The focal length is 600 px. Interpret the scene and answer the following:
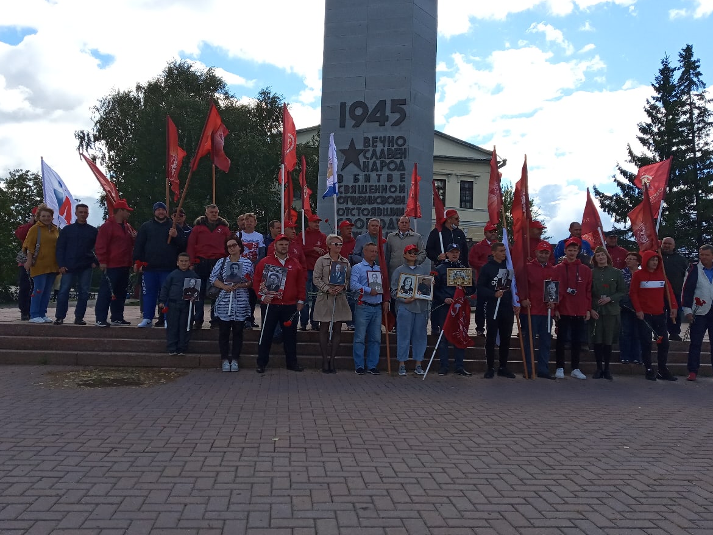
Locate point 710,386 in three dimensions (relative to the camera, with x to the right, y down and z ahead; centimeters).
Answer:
(542, 182, 933)

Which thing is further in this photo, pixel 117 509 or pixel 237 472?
pixel 237 472

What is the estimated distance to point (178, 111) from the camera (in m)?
31.6

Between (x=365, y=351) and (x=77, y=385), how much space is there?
417 cm

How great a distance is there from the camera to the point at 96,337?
9.58m

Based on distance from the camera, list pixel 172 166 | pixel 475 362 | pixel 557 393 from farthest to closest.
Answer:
pixel 172 166
pixel 475 362
pixel 557 393

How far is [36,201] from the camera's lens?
41.4 m

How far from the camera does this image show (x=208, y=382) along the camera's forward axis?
7.98 metres

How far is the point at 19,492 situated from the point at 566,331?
26.4 feet

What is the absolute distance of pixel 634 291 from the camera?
981 centimetres

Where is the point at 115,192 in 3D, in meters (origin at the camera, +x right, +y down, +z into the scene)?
(-4.64, -1.45, 11.37)

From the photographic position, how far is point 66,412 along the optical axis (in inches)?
239

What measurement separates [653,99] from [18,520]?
145 ft

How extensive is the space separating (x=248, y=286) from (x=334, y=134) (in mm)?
6445

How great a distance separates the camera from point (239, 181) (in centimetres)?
3307

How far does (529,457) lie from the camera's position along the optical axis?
204 inches

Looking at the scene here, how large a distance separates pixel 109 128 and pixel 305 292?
3193 centimetres

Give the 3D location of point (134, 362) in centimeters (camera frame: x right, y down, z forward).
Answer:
(-336, 143, 900)

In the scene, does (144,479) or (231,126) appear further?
(231,126)

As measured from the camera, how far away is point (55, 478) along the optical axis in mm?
4216

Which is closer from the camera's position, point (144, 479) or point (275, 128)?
point (144, 479)

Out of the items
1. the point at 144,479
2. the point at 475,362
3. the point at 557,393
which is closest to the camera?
the point at 144,479

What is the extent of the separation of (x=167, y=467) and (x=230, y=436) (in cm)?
94
